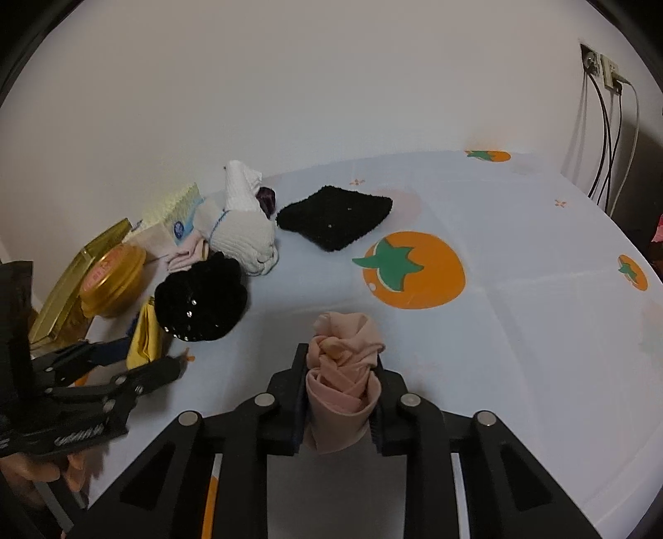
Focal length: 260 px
[INFO] grip width for the peach cloth at <344, 390>: 2.7 centimetres
[INFO] depth to the peach cloth at <344, 390>: 8.9 centimetres
[INFO] d(the black plush at <199, 304>, the peach cloth at <344, 390>): 12.4 centimetres
